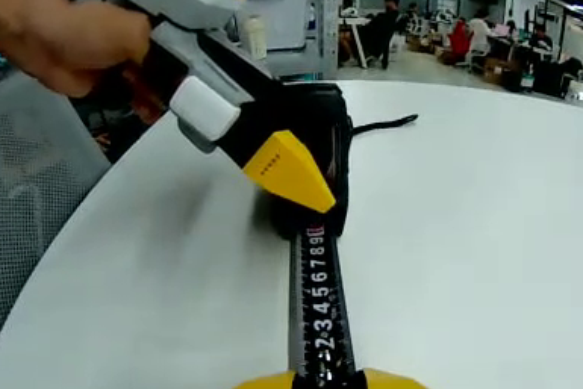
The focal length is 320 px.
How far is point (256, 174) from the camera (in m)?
0.159
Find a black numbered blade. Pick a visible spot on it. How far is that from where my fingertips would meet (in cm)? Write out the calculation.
Where the fingertips would meet: pixel (343, 366), depth ≈ 12.5 cm
Black numbered blade: pixel (320, 345), depth ≈ 12.6 cm
Ahead = object depth - fingertip depth = 12.6 - 12.5 = 0.1 cm
Right of the fingertips ≈ -1.0 cm
Down from the fingertips ≈ -1.0 cm
Total distance = √(ahead² + right² + down²) = √(0.1² + (-1.0)² + (-1.0)²) = 1.4 cm
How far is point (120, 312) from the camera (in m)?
0.151
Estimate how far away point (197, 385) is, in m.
0.124
